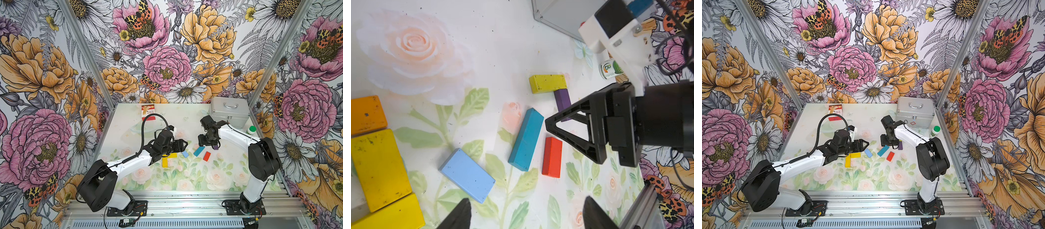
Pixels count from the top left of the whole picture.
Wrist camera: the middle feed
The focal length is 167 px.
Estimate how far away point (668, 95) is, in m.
0.156
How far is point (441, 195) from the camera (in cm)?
18.1
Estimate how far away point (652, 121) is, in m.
0.160
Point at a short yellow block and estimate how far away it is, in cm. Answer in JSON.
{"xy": [379, 169], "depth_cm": 14.4}
